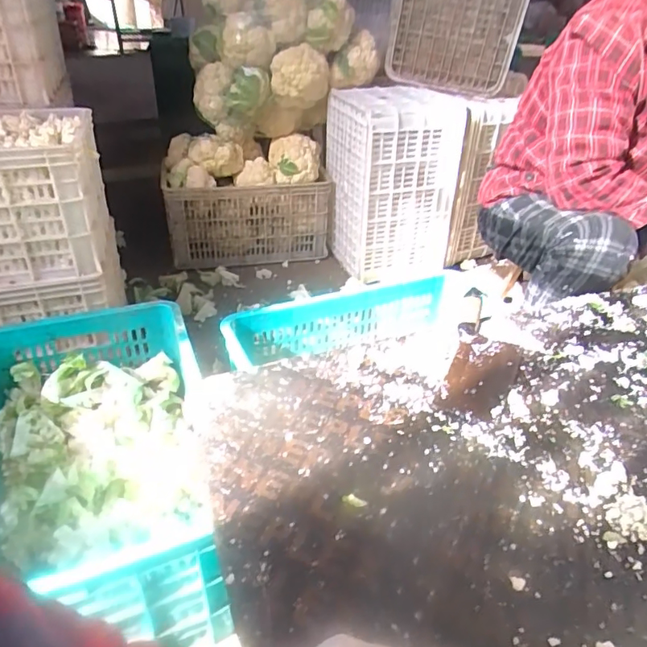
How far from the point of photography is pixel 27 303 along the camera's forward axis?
1039 millimetres

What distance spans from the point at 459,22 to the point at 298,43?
18.34 inches

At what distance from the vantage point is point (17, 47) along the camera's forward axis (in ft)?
3.737

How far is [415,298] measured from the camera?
1.108m

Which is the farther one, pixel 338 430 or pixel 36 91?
pixel 36 91

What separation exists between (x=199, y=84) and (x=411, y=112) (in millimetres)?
660

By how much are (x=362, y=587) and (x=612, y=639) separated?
0.634 feet

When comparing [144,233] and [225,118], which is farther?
[144,233]

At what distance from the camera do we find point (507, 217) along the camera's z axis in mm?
1135

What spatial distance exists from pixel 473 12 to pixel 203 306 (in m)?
1.120

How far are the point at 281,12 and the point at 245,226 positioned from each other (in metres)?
0.625

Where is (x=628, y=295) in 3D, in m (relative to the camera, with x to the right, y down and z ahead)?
(0.509, -0.046, 0.857)

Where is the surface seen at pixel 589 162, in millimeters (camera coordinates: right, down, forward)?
(470, -284, 909)

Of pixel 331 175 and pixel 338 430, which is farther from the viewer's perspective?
pixel 331 175

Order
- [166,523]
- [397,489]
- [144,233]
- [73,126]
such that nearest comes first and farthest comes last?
[397,489], [166,523], [73,126], [144,233]

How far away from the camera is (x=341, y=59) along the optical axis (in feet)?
5.059

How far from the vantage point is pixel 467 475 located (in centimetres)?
52.8

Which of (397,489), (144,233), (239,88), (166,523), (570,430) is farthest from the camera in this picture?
(144,233)

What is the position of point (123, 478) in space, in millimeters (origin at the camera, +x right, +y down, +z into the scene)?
(-338, 262, 870)

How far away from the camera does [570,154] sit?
93.6 cm

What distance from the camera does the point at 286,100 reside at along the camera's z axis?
62.32 inches

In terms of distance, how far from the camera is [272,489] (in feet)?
1.685

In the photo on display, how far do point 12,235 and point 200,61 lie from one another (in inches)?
36.91
